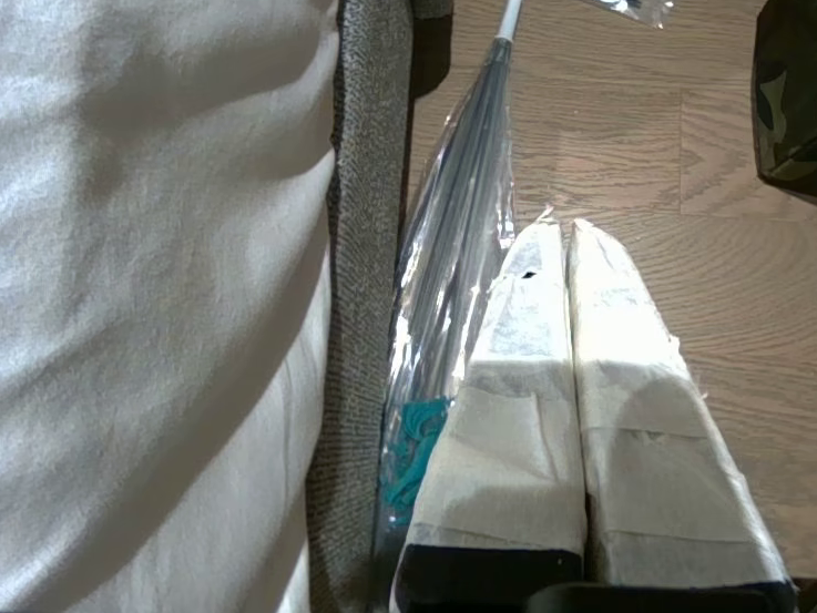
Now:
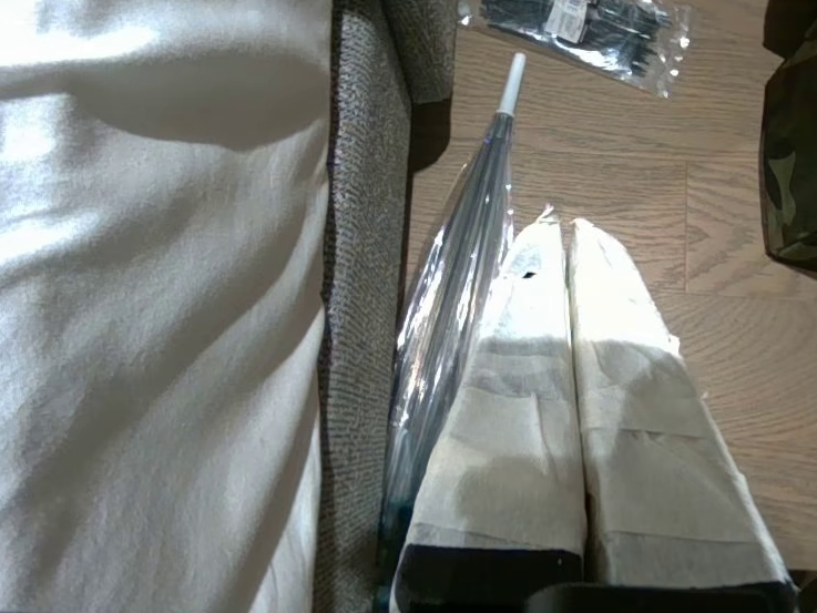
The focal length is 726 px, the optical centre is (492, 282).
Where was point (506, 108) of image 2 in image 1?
[504, 34]
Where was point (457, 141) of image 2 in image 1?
[457, 68]
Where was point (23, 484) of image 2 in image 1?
[81, 109]
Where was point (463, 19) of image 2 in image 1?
out of view
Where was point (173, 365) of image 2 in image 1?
[204, 95]
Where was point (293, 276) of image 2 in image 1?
[308, 86]
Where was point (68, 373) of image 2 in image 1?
[118, 31]
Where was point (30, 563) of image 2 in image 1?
[86, 184]
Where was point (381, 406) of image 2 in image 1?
[385, 295]
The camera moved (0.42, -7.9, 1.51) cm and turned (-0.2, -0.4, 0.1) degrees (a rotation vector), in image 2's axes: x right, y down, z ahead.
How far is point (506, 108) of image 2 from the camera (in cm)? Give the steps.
In image 1: (504, 34)
Lens distortion: small
Corrected for the turn = (504, 34) rotated by (0.2, 0.4, -0.1) degrees = (509, 31)
Shift in y = 31 − 108 = -77 px
Pixels from centre = 31 − 282 = -251 px
Depth = (focal length × move down − pixels from centre × move ahead) ÷ shift = (726 × (-7.9) − (-251) × 1.51) ÷ (-77) = (-5735.4 − (-379.01)) ÷ (-77) = -5356.39 ÷ (-77) = 69.6 cm
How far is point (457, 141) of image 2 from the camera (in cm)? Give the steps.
In image 1: (457, 68)
Lens distortion: small
Corrected for the turn = (457, 68) rotated by (0.2, 0.4, -0.1) degrees = (462, 65)
Shift in y = 65 − 141 = -76 px
Pixels from centre = 65 − 282 = -217 px
Depth = (focal length × move down − pixels from centre × move ahead) ÷ shift = (726 × (-7.9) − (-217) × 1.51) ÷ (-76) = (-5735.4 − (-327.67)) ÷ (-76) = -5407.73 ÷ (-76) = 71.2 cm
